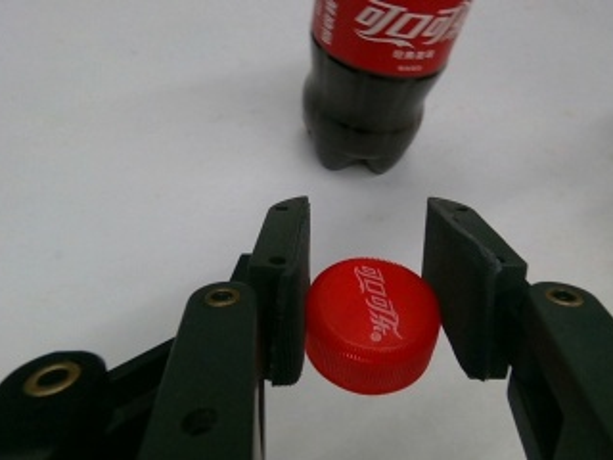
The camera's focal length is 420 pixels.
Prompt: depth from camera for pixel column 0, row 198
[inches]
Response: 7.6 in

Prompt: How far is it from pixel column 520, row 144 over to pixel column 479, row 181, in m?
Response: 0.047 m

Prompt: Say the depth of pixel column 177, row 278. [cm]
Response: 17.9 cm

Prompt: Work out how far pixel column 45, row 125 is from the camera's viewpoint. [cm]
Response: 21.8 cm

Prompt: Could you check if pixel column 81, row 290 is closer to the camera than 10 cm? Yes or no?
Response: no

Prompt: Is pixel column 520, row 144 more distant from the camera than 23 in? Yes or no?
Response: no

